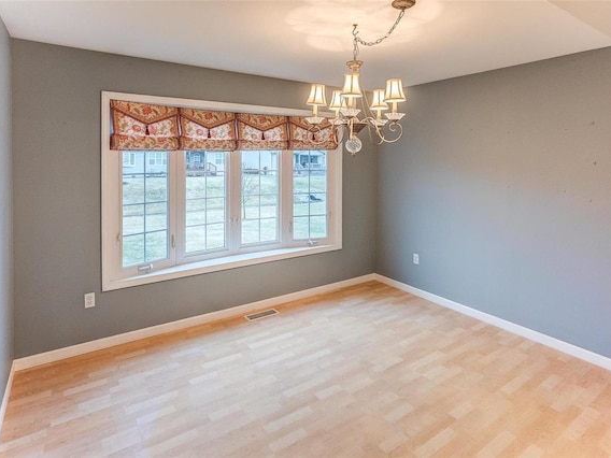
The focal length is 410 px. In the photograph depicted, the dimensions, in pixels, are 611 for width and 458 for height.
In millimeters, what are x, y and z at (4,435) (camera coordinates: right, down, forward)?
(-1685, 1162, 2354)

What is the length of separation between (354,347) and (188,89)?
2.67m

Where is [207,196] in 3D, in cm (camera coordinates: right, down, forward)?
(-96, -32, 406)

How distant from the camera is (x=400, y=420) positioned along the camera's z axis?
8.13ft

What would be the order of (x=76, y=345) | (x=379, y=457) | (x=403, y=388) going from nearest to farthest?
(x=379, y=457) → (x=403, y=388) → (x=76, y=345)

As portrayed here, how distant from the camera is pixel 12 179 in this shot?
295 centimetres

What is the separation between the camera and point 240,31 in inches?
107

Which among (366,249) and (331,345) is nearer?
(331,345)

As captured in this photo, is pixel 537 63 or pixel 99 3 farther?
pixel 537 63

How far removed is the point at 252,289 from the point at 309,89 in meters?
2.23

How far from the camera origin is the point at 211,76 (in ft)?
12.4

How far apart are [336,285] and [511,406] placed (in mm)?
2572

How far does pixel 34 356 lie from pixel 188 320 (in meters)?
1.20

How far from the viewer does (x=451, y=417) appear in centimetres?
250

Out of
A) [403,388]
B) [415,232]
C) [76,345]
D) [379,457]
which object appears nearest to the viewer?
[379,457]

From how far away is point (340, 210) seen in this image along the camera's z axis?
4908mm

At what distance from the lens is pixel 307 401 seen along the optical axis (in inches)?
106

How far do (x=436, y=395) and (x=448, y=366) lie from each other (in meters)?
0.45

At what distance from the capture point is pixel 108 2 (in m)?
2.30

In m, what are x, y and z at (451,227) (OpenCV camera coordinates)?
(1.54, -0.02, 4.29)

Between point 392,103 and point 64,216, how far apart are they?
2573 mm

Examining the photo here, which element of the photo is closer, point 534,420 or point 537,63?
point 534,420

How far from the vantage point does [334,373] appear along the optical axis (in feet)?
9.97
